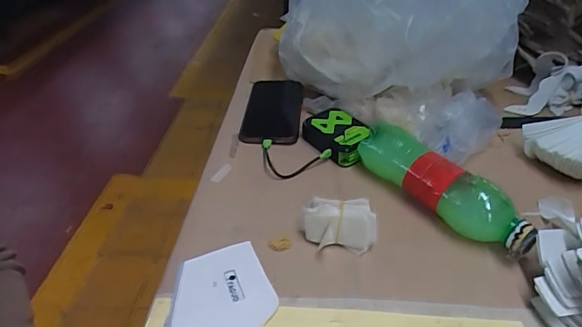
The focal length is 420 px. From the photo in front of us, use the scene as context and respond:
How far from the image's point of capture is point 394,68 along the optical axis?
0.52 meters

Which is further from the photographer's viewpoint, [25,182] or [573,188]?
[25,182]

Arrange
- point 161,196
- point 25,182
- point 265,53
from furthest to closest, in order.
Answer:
point 25,182
point 161,196
point 265,53

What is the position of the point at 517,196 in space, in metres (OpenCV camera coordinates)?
(0.281, 0.041, 0.516)

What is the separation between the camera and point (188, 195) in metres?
1.37

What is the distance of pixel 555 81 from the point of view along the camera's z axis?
1.931 ft

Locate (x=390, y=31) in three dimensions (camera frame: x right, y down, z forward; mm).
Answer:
(112, -149, 470)

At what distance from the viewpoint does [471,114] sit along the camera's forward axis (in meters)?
0.49

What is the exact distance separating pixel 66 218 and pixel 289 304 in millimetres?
1585

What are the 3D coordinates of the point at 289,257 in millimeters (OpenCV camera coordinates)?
(-2, 91, 402)

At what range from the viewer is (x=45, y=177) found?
1.77m

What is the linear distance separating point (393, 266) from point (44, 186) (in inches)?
69.68

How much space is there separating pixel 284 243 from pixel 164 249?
3.121 feet

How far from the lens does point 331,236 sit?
1.308ft

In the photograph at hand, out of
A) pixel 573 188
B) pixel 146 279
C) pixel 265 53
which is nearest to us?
pixel 573 188

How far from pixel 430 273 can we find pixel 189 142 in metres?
1.41

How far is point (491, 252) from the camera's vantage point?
0.40 meters

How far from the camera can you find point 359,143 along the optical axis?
48.7cm

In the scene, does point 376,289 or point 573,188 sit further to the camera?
point 573,188

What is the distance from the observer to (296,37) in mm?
591

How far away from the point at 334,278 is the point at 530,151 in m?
0.29

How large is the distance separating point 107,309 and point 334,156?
3.069ft

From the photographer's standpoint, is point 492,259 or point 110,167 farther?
point 110,167
